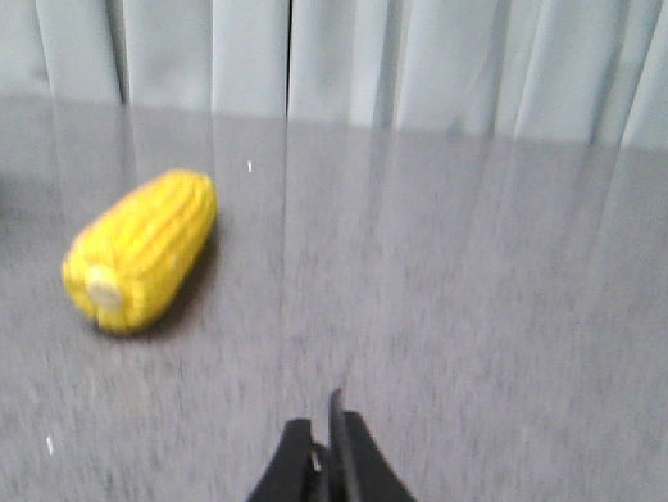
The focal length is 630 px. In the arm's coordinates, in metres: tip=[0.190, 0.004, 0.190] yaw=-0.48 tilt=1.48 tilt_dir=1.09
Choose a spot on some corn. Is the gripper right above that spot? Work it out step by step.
Corn: at (146, 251)
Going straight down, the gripper lands: below the picture
Error right in the picture ≈ -0.084 m
Error up in the picture ≈ 0.190 m
Picture right, in the arm's axes = (cos(yaw), sin(yaw)) = (cos(-0.48), sin(-0.48)) = (0.887, -0.462)
Picture up, in the arm's axes = (-sin(yaw), cos(yaw)) = (0.462, 0.887)
Move = error right * picture right + error up * picture up = -0.084 * (0.887, -0.462) + 0.190 * (0.462, 0.887) = (0.013, 0.207) m
Goal = tip + move = (0.190, 0.004) + (0.013, 0.207) = (0.203, 0.211) m
Distance to move = sqrt(0.013^2 + 0.207^2) = 0.207 m
Lined up (within 0.02 m)? 0.207 >= 0.02, so no
